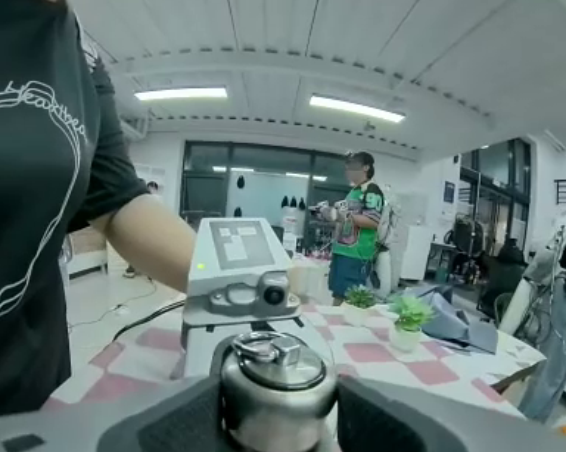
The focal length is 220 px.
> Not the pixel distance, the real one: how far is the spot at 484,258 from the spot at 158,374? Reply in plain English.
Looks like 18.8 ft.
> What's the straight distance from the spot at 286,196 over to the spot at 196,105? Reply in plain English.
Around 7.5 ft.
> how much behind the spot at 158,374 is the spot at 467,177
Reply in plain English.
The spot at 467,177 is farther by 13.4 ft.
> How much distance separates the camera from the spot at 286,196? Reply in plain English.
Roughly 14.7 ft from the viewpoint.
